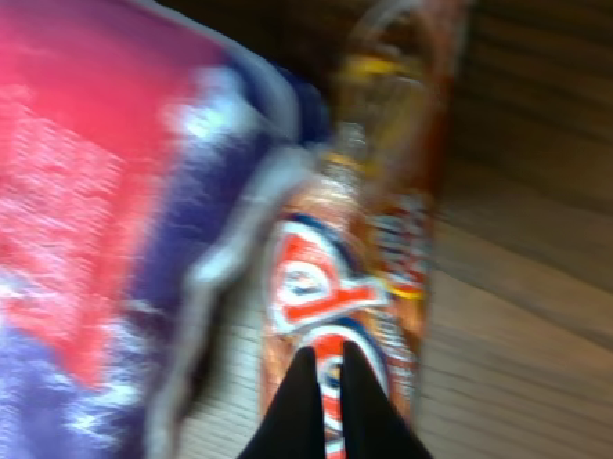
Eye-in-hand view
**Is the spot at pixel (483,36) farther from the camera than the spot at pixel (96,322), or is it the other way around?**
The spot at pixel (483,36).

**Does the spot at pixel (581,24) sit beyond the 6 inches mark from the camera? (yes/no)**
No.

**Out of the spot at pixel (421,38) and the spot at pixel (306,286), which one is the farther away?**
The spot at pixel (306,286).

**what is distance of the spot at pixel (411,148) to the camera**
4.0 inches.

